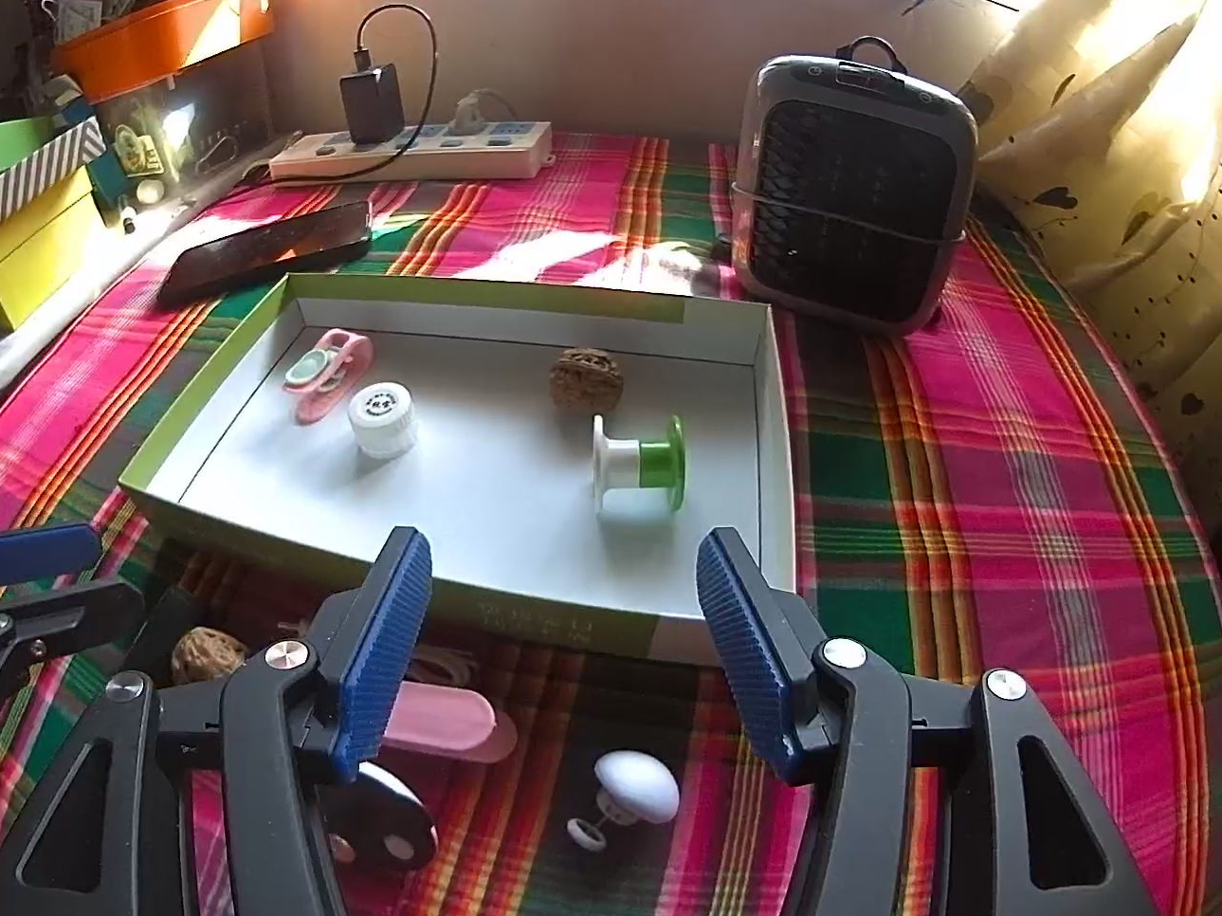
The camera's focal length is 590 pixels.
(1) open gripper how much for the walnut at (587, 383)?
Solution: About 3.0 cm.
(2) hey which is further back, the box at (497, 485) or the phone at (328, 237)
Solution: The phone.
